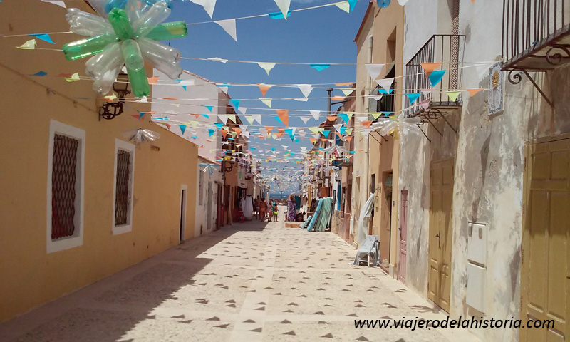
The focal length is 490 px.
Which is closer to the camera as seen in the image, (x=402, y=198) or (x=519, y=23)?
(x=519, y=23)

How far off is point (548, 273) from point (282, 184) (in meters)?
64.1

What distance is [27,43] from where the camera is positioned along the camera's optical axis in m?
6.25

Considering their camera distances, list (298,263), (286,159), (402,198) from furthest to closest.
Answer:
(286,159), (298,263), (402,198)

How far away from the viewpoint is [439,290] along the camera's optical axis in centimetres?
848

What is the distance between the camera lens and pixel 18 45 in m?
6.81

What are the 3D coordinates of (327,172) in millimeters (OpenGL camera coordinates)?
(2910, -73, -33625)

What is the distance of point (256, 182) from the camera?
6091 centimetres

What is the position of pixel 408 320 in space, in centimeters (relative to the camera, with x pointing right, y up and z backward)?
(191, -232, -757)

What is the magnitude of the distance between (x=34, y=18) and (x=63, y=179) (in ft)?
8.70

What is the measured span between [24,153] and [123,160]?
4702mm

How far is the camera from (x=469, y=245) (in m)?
6.97

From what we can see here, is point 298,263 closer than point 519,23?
No

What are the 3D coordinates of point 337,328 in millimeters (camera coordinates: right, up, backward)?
(740, -2220, -6922)

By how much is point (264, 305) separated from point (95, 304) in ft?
8.91

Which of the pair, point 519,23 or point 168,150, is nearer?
point 519,23

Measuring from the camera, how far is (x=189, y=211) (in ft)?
65.8

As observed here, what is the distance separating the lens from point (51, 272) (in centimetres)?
784

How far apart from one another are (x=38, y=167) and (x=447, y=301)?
678cm

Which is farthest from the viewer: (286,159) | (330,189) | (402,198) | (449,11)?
(330,189)

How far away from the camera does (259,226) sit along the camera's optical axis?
30578 millimetres

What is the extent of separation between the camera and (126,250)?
11758 millimetres

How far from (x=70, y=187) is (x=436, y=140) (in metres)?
6.63
